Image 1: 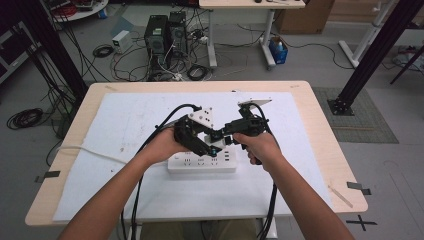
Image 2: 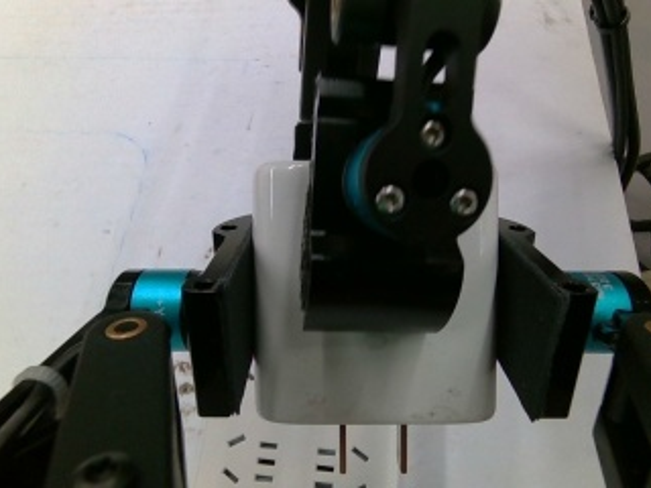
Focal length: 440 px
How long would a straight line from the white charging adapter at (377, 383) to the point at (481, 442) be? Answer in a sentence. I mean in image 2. The Euclidean distance from the white charging adapter at (377, 383) to the point at (481, 442) measures 15.9 centimeters.
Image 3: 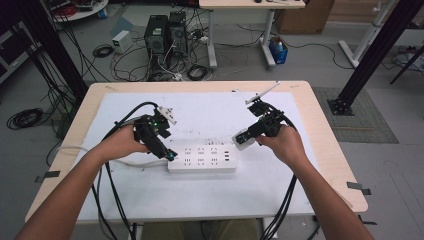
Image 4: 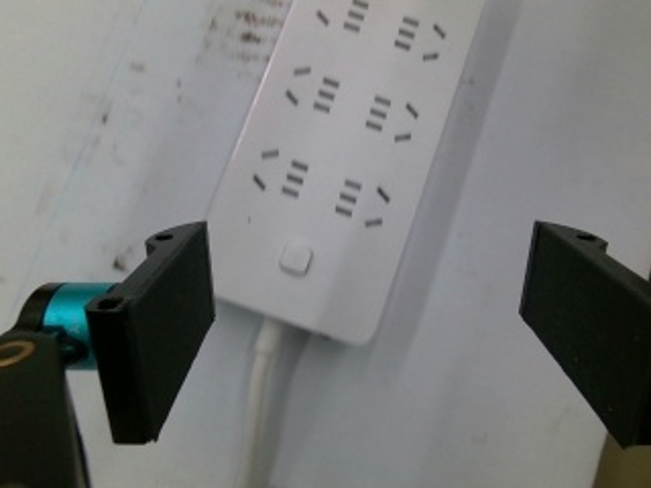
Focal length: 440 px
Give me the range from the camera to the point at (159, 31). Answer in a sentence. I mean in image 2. The point at (159, 31) appears at a camera distance of 34.7 centimeters.
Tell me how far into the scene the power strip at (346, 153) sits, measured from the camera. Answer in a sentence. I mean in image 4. The depth of the power strip at (346, 153) is 20.0 centimeters.
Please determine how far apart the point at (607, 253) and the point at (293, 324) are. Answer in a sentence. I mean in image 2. The 3D distance between the point at (607, 253) and the point at (293, 324) comes to 23.4 centimeters.
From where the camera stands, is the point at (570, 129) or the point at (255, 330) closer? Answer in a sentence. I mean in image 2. Of the point at (570, 129) and the point at (255, 330), the one in front from the camera's view is the point at (255, 330).
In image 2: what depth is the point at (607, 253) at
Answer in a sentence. Measured from the camera, the point at (607, 253) is 24.8 centimeters away.
